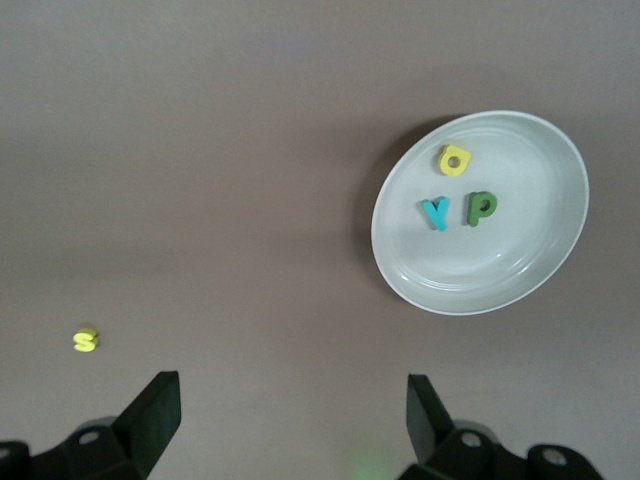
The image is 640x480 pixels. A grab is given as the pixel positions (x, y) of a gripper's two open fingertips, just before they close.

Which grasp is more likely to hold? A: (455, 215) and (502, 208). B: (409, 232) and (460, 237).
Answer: A

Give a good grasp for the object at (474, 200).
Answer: [[455, 207], [503, 206]]

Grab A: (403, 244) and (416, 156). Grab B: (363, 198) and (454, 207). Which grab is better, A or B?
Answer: B

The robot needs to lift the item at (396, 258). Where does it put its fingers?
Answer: [[367, 186], [451, 221]]

